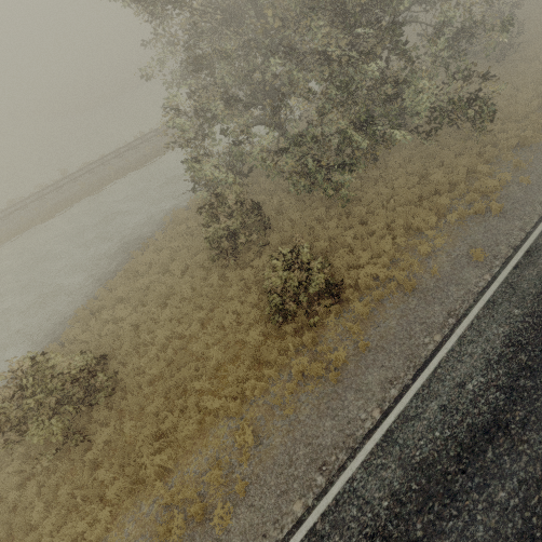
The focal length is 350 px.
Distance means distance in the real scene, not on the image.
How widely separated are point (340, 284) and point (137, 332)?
8.28 meters

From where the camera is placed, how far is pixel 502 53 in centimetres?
2115

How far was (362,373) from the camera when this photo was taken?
34.2 ft

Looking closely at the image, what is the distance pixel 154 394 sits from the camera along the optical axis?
41.1 feet

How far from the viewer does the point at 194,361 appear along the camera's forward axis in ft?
42.2

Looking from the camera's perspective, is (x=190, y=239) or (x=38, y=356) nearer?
(x=38, y=356)

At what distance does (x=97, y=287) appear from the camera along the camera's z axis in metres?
18.6

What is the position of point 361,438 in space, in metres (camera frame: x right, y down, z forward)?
(2.38, 4.35, 9.19)

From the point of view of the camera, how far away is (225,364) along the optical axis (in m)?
12.5

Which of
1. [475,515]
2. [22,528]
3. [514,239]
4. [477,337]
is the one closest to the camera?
[475,515]

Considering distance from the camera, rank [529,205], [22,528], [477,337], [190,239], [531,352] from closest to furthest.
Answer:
1. [531,352]
2. [477,337]
3. [22,528]
4. [529,205]
5. [190,239]

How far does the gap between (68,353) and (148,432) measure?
6.89m

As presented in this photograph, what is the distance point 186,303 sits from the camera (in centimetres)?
1497

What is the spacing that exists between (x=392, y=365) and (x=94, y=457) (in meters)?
9.46

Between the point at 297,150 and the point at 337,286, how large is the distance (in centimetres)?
638

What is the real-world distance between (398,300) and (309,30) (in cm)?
975

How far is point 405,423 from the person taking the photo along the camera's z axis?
892 cm

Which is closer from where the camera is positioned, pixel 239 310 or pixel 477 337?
pixel 477 337

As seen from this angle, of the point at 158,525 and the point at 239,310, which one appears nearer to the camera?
the point at 158,525

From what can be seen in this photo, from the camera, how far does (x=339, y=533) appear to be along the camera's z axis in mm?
7910

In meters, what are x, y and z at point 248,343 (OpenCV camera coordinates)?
(-0.75, 2.55, 12.55)
